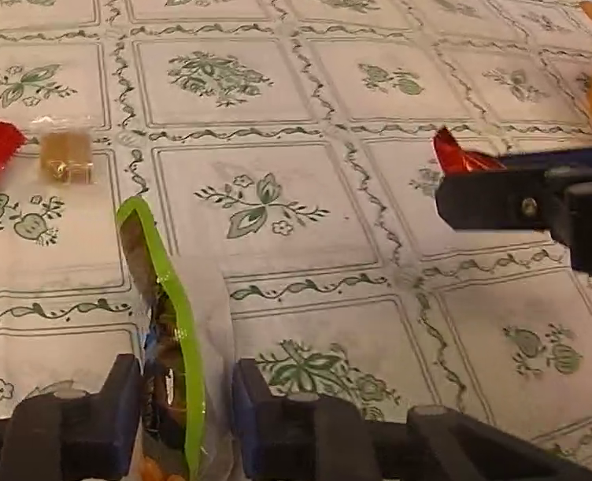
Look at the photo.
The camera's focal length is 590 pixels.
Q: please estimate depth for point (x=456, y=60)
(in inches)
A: 14.2 inches.
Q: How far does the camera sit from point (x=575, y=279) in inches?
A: 10.2 inches.
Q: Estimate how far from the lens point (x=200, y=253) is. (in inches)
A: 8.6 inches.
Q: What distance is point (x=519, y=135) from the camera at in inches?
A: 12.7 inches.
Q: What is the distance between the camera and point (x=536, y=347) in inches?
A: 9.0 inches.
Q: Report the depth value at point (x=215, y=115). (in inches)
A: 10.7 inches.
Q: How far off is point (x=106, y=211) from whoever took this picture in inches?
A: 8.7 inches.
